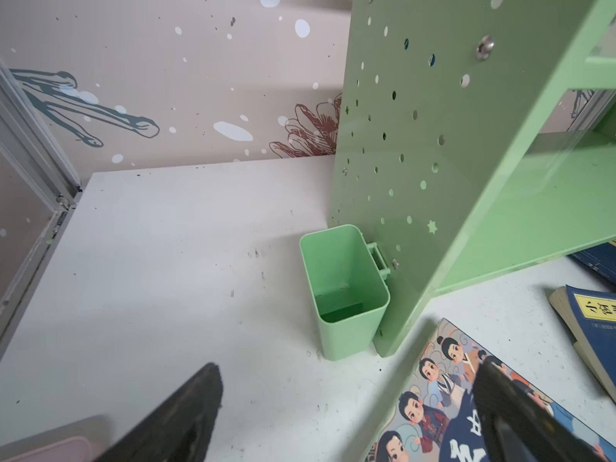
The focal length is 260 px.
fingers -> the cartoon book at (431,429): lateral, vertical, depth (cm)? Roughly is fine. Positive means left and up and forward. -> [-8, -16, 7]
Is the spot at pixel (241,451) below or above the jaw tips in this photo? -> below
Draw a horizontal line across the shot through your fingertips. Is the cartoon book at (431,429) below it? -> yes
